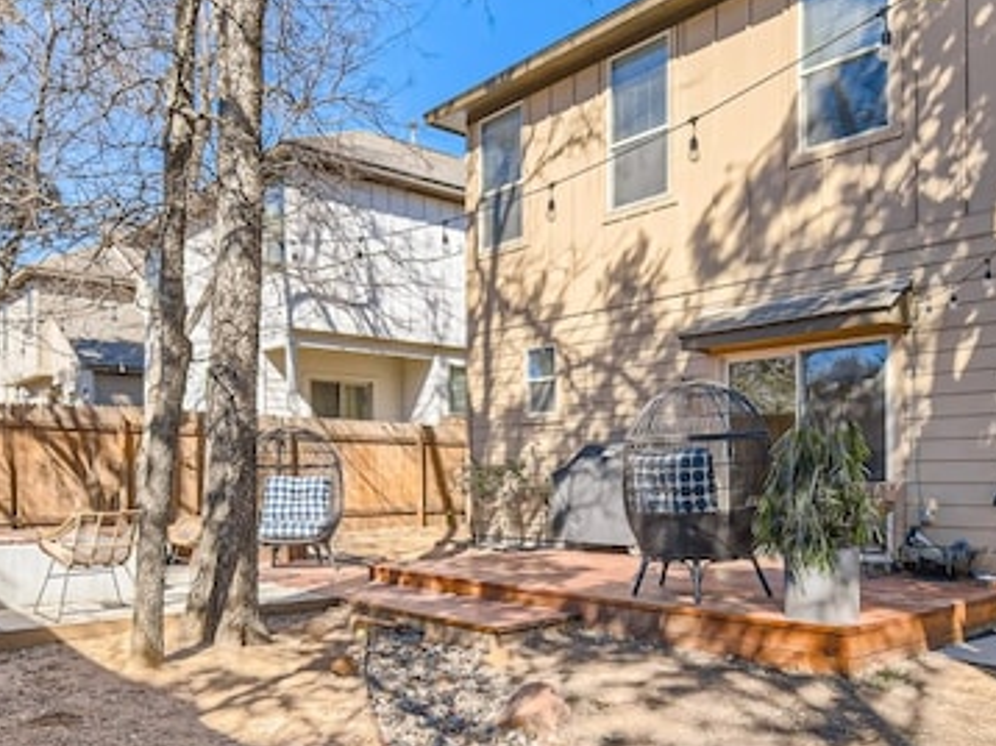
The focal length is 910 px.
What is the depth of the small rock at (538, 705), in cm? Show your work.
Edges: (503, 712), (568, 712)
True size ~ 29.8 cm
Size in the image = 568 - 503 = 65 px
Distance = focal length * true size / size in the image = 910 * 29.8 / 65 = 417.2 cm
